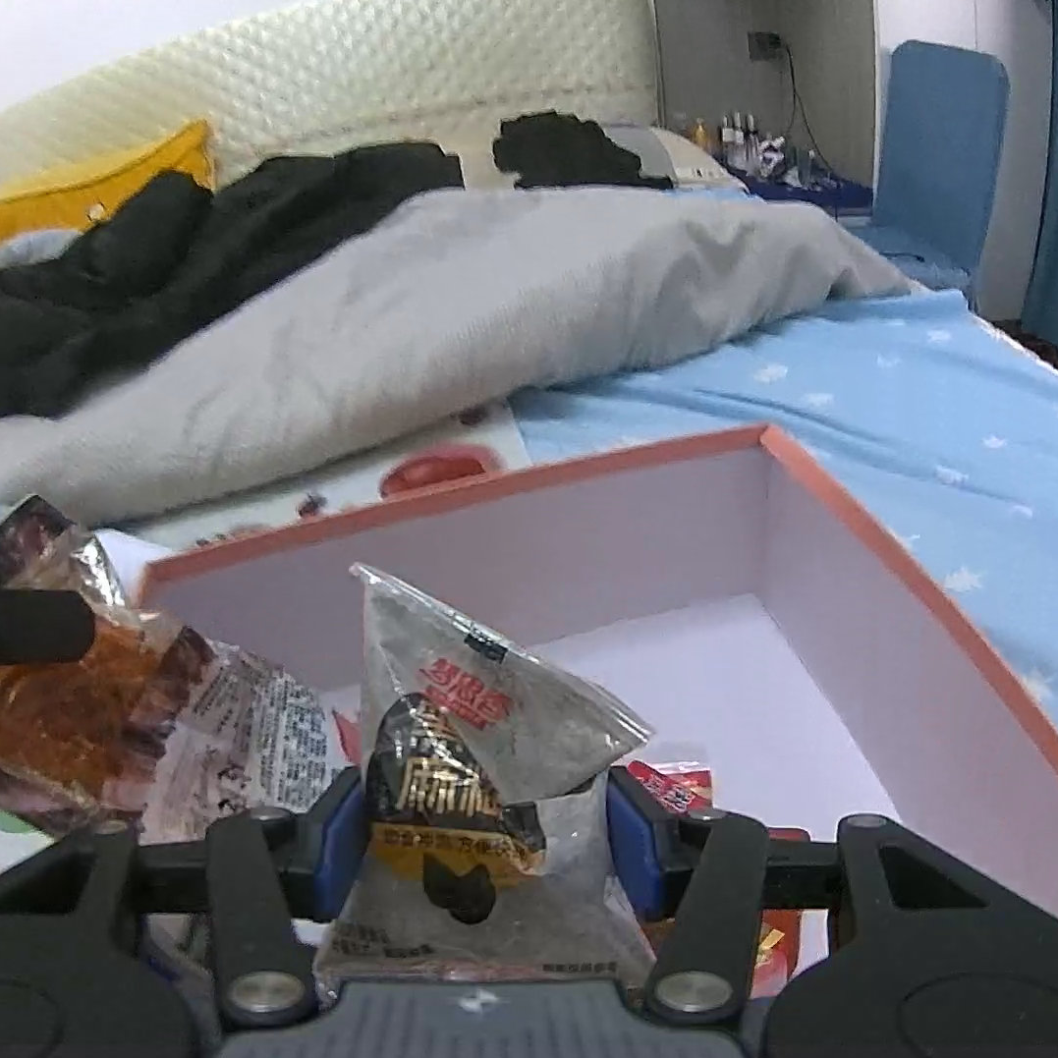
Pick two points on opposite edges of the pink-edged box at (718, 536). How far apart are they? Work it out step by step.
True size ≈ 17.0 cm
Opposite edges: (658, 733), (753, 426)
Size in the image = √((753 − 658)² + (733 − 426)²) = 321 px
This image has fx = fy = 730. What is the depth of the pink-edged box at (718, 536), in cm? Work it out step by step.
Depth = focal length × true size / size in the image = 730 × 17.0 / 321 = 38.7 cm
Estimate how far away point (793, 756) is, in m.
0.342
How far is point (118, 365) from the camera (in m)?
0.647
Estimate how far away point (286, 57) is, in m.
1.363
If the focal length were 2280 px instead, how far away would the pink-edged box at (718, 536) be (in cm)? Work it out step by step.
Depth = focal length × true size / size in the image = 2280 × 17.0 / 321 = 120.7 cm
